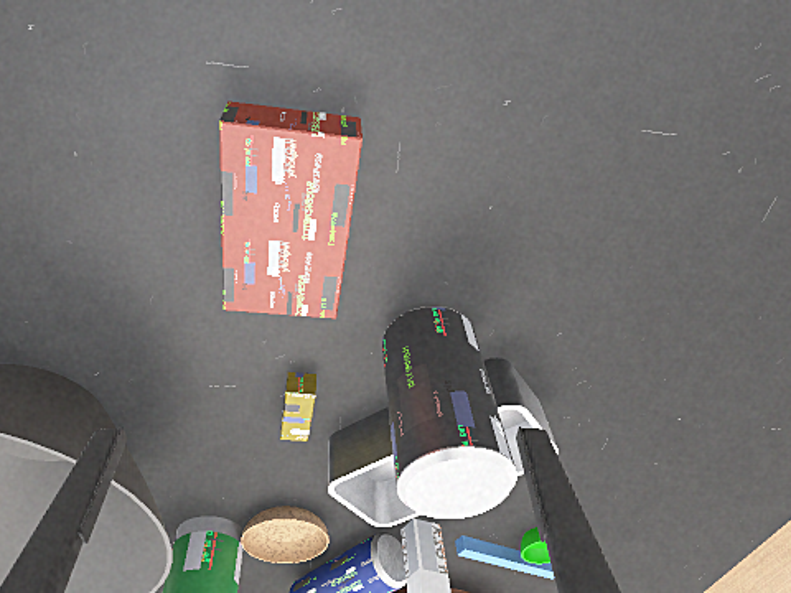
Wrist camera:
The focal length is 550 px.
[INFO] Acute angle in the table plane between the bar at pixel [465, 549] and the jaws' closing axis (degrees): 30 deg
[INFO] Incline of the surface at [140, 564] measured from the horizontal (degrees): 58 deg
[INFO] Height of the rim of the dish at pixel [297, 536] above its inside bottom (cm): 1.7cm
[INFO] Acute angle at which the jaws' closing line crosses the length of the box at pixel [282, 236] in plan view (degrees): 82 deg
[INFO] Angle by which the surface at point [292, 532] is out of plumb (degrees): 89 deg
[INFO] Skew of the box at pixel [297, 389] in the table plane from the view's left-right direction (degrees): 78 deg
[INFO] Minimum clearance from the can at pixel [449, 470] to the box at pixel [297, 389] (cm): 5.4cm
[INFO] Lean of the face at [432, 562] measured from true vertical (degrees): 0 deg
